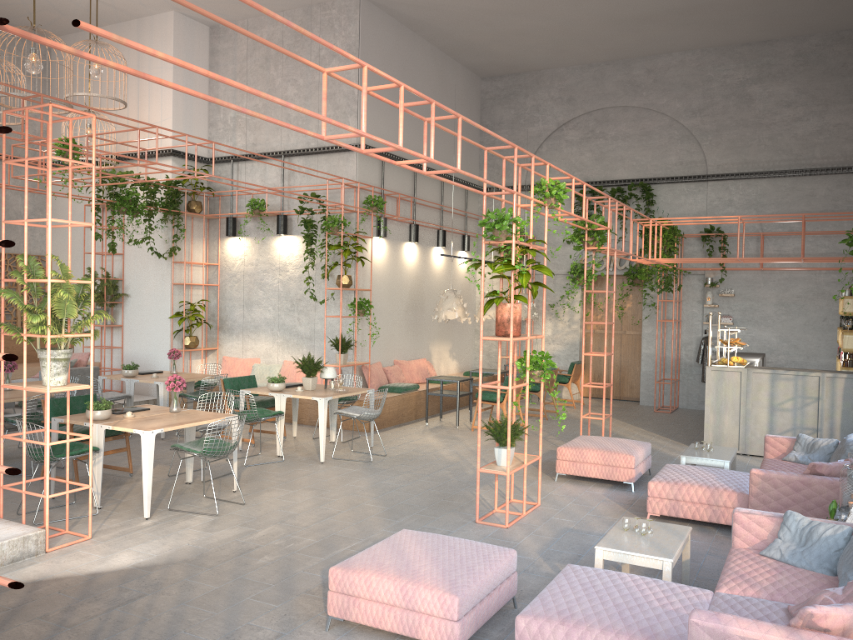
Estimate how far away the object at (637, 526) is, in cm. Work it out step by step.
Endpoints: (623, 524), (653, 531)
True size ≈ 22.6 cm
Size in pixels = √((653 - 623)² + (531 - 524)²) = 31 px
Focal length ≈ 740 px
Depth = focal length · true size / size in pixels = 740 · 22.6 / 31 = 539.5 cm
